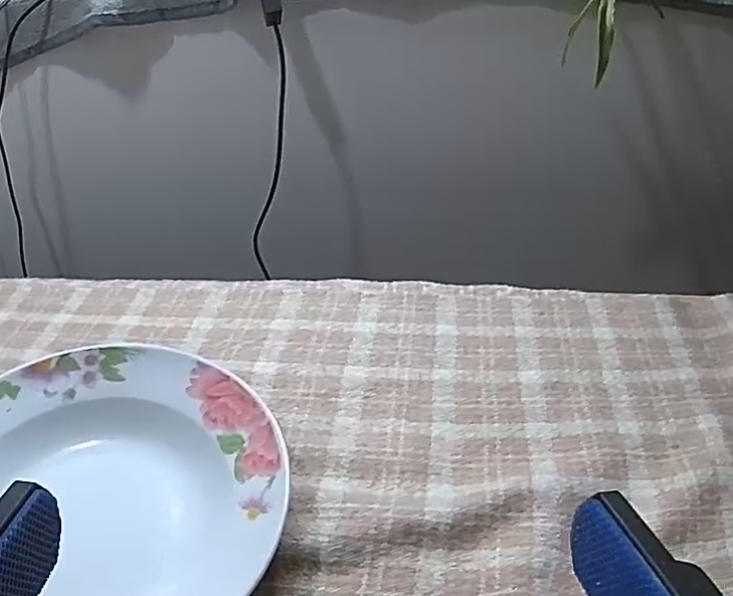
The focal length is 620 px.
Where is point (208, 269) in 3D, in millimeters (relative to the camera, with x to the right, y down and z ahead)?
(-149, -27, 573)

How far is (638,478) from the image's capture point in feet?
0.860

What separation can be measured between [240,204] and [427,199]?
163mm

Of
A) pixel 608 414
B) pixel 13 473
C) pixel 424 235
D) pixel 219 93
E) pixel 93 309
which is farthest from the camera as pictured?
pixel 424 235

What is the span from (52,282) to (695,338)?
1.425 feet

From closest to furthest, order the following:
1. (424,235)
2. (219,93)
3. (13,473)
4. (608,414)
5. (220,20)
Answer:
(13,473)
(608,414)
(220,20)
(219,93)
(424,235)

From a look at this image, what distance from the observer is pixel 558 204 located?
1.710 ft

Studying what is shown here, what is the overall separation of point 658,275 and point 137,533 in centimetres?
51.1

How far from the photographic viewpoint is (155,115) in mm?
489

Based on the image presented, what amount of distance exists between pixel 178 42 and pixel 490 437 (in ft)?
1.245

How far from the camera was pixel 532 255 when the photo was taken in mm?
550

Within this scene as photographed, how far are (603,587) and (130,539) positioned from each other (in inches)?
7.90

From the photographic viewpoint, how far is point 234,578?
7.70 inches

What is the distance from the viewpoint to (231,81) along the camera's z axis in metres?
0.472

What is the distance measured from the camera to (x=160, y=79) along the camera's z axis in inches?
18.52

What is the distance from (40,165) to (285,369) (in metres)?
0.362

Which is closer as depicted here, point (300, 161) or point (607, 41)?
point (607, 41)

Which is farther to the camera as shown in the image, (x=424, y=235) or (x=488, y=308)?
(x=424, y=235)

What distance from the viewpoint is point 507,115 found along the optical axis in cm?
47.8

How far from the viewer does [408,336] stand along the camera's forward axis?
1.157ft

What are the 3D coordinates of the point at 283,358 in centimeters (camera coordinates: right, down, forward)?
(-4.6, 3.3, 33.8)

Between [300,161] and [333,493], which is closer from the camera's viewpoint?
[333,493]

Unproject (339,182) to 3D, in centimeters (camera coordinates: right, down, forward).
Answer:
(-2.2, -9.8, 52.1)
